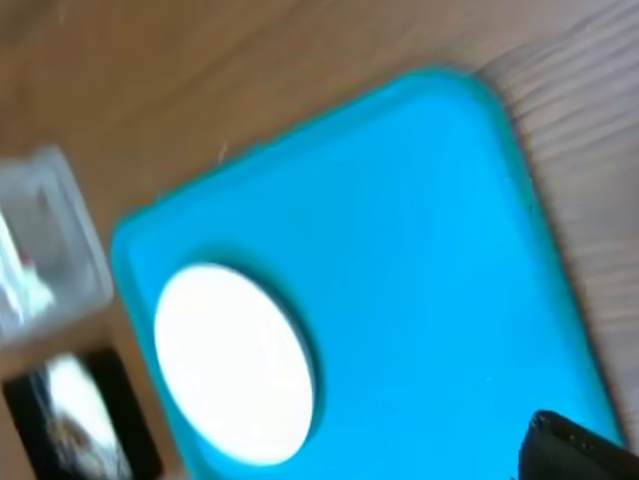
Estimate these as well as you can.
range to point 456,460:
40.4 cm.
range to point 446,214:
36.6 cm.
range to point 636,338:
32.7 cm.
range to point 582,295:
33.6 cm.
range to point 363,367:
42.9 cm.
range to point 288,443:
47.2 cm.
